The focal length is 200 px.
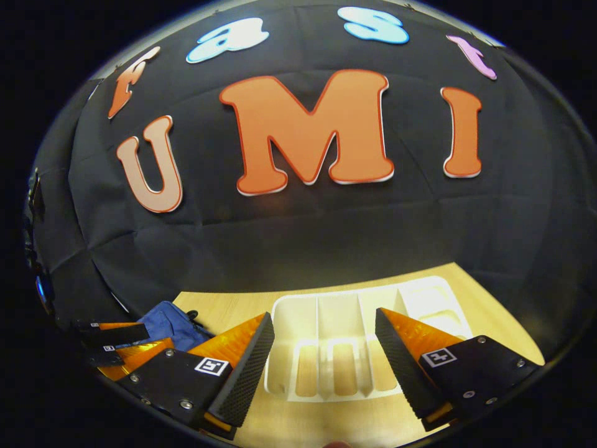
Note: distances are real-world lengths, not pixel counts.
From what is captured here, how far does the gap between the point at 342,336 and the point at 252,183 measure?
1.451 feet

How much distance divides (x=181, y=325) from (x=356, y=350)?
0.426 meters

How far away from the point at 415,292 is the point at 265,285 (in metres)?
0.459

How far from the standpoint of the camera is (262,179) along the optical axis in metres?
0.423

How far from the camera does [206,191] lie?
1.463 ft

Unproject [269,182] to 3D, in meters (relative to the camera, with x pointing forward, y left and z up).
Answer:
(0.426, 0.064, 0.103)

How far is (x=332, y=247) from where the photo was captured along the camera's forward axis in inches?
20.51

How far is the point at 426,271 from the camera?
56.7cm

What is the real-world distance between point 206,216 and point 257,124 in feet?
0.955

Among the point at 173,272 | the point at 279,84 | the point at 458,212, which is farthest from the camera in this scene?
the point at 173,272

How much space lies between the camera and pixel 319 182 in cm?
42.4

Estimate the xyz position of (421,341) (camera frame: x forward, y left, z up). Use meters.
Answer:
(0.077, -0.068, -0.075)

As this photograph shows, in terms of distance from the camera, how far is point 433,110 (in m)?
0.302

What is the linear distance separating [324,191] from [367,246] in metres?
0.218

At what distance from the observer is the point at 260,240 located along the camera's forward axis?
517mm

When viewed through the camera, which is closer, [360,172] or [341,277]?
[360,172]

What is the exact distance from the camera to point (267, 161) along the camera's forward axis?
399mm

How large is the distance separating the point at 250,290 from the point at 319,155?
0.523 m

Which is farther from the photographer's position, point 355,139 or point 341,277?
point 341,277

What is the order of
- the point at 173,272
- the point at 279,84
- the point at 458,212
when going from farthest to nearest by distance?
the point at 173,272, the point at 458,212, the point at 279,84

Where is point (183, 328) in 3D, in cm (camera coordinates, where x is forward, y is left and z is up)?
(36.7, 29.5, -28.7)

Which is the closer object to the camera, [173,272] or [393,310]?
[393,310]

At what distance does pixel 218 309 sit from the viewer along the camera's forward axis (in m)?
0.570
